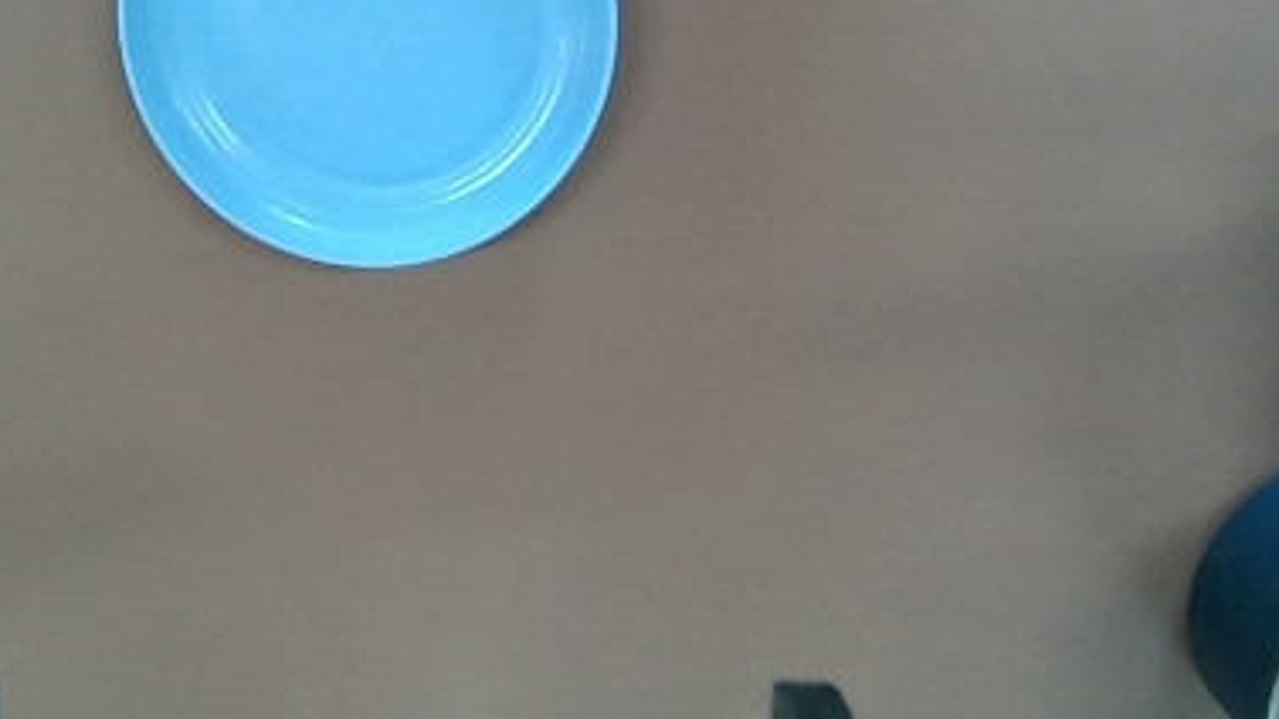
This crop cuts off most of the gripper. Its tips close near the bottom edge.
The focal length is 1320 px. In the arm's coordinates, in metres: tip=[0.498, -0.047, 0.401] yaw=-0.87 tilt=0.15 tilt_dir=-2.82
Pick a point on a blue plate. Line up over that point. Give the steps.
Blue plate: at (368, 18)
Spot straight below the gripper: (500, 136)
Error right in the image ≈ -0.055 m
Error up in the image ≈ 0.049 m
Image right, in the arm's axes = (cos(yaw), sin(yaw)) = (cos(-0.87), sin(-0.87)) = (0.645, -0.764)
Image up, in the arm's axes = (-sin(yaw), cos(yaw)) = (0.764, 0.645)
Move = error right * image right + error up * image up = -0.055 * (0.645, -0.764) + 0.049 * (0.764, 0.645) = (0.002, 0.074) m
Goal = tip + move = (0.498, -0.047) + (0.002, 0.074) = (0.500, 0.027) m
Length of the move = sqrt(0.002^2 + 0.074^2) = 0.074 m
Lined up before moving (within 0.02 m)? 0.074 >= 0.02, so no
